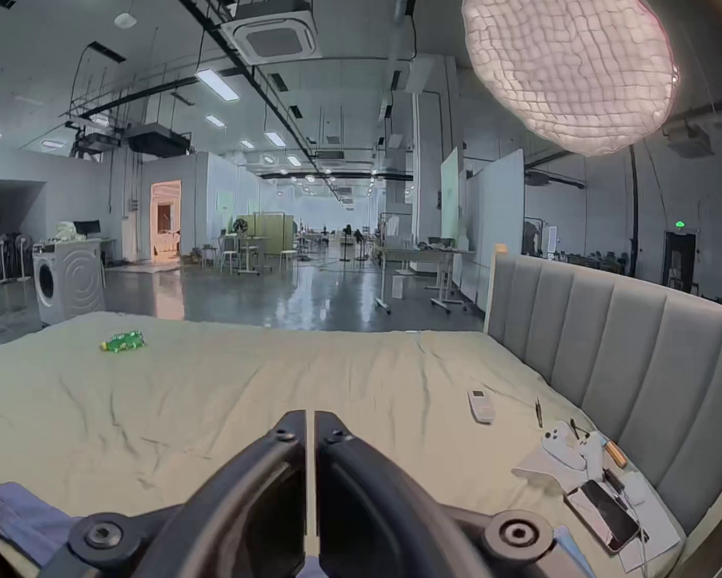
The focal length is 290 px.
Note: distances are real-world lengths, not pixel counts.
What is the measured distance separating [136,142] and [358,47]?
18.915ft

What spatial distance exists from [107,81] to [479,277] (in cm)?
864.0

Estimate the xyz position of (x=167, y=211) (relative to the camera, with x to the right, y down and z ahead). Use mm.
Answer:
(-5088, -2109, 6509)

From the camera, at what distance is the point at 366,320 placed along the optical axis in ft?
10.310

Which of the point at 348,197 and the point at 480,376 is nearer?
the point at 480,376

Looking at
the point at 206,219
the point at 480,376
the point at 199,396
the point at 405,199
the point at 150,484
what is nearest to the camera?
the point at 150,484

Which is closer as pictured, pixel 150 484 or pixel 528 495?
pixel 150 484

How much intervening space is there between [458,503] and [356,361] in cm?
58.4

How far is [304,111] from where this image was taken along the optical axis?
23.491 ft

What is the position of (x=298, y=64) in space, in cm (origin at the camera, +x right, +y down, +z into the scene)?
(-128.6, -544.2, 566.4)

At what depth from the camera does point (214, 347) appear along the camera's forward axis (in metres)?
0.922

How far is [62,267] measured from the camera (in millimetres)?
1697

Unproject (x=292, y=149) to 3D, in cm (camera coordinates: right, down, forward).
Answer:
(-180.0, -388.9, 739.4)

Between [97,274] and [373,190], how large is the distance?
6556mm

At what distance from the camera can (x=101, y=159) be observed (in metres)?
5.204

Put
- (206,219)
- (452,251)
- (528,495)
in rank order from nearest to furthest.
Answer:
(528,495) < (452,251) < (206,219)

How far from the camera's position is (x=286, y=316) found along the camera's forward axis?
314.2 cm

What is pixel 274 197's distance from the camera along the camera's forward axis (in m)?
7.215

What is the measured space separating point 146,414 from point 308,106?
27.909 ft

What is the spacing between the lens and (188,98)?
18.232 feet

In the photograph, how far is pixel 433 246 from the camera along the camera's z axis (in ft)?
11.854

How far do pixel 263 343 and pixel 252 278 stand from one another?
4522 mm
